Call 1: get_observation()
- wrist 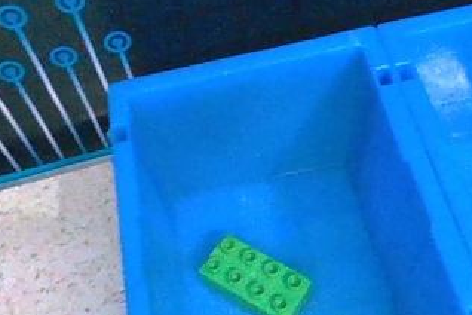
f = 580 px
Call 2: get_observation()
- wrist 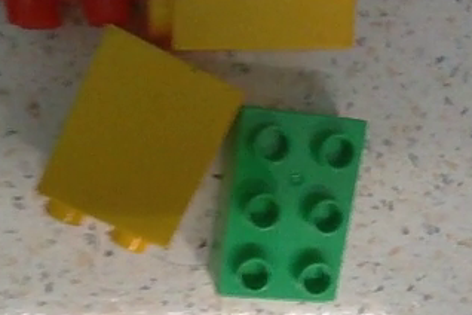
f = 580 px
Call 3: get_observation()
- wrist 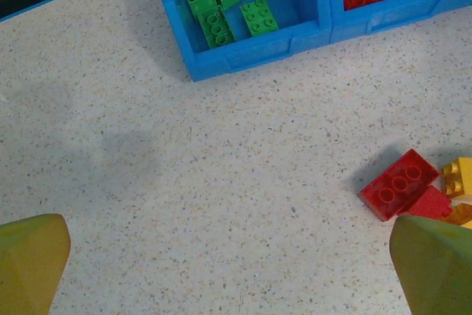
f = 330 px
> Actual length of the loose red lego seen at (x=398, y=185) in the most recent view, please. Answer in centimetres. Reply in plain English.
Tip to tip, the loose red lego seen at (x=398, y=185) in the most recent view measures about 6.7 cm.
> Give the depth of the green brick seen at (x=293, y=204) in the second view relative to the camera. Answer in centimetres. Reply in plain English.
The camera sees the green brick seen at (x=293, y=204) in the second view at a depth of 14.2 cm.
